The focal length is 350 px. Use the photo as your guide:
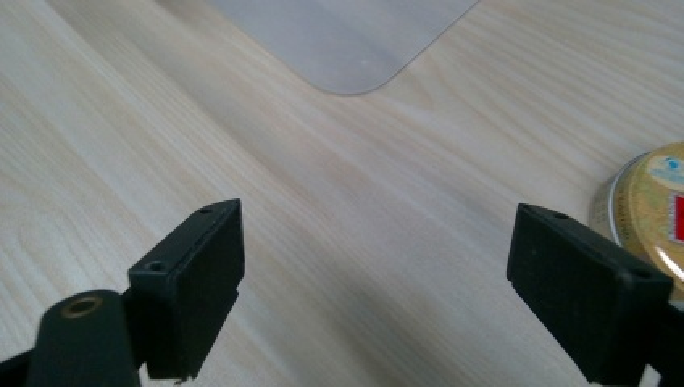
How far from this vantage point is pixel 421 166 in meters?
0.159

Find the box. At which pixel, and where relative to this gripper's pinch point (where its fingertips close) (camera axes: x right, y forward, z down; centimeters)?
[347, 41], offset (-0.6, 7.5, -8.8)

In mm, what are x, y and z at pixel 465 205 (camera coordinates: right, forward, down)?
(54, 152, 5)

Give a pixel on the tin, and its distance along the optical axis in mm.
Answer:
[644,200], 130 mm

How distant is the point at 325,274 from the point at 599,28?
20.1cm

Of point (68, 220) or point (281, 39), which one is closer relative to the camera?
point (68, 220)

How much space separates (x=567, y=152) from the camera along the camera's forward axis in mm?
163

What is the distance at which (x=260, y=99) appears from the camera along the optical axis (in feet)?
0.567

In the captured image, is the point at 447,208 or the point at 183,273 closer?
the point at 183,273

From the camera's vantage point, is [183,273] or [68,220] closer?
[183,273]

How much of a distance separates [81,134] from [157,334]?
0.145m

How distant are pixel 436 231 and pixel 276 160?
0.253 feet

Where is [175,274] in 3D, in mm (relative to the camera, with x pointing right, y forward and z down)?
(-29, 62, 14)

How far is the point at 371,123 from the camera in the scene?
0.551 feet

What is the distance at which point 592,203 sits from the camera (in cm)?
15.3

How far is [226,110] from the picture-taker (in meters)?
0.170

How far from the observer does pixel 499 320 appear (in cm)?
13.5

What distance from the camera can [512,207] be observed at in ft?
0.500

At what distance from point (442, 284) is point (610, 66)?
0.491ft
